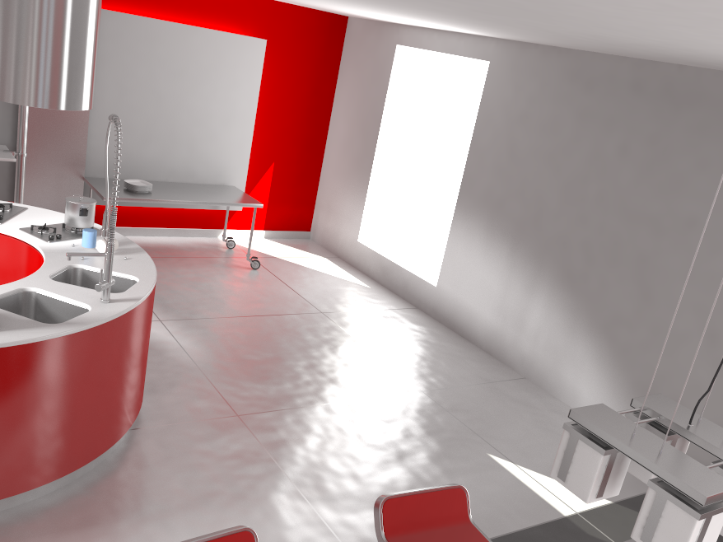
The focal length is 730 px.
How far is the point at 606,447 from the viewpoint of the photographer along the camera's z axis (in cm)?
139

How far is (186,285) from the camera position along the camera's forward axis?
6.58 meters

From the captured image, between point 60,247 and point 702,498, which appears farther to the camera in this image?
point 60,247

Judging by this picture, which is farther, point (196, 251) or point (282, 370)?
point (196, 251)

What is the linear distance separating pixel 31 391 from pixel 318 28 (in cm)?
585

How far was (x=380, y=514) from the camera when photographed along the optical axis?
255cm

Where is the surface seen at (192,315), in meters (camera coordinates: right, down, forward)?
(-1.38, 0.37, 5.94)

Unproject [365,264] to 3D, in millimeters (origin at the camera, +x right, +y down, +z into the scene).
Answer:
(39, -67, 7945)

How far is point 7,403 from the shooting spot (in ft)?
10.3

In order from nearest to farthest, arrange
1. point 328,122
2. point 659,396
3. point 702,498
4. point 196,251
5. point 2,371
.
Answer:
point 702,498 < point 659,396 < point 2,371 < point 196,251 < point 328,122

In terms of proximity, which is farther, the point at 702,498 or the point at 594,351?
the point at 594,351

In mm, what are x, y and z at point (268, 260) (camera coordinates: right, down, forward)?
(-986, -109, 7753)

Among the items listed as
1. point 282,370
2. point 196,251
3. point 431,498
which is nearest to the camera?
point 431,498

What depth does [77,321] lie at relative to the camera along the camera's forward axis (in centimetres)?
337

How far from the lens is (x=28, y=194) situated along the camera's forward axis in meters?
6.61

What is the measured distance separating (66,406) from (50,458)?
263 millimetres

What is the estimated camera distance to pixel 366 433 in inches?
184

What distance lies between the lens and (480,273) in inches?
255

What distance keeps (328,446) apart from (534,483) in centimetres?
129

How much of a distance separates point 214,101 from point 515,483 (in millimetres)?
4812

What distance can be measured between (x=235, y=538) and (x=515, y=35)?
425cm

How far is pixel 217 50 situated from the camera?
7177 millimetres

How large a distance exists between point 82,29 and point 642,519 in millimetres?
3996
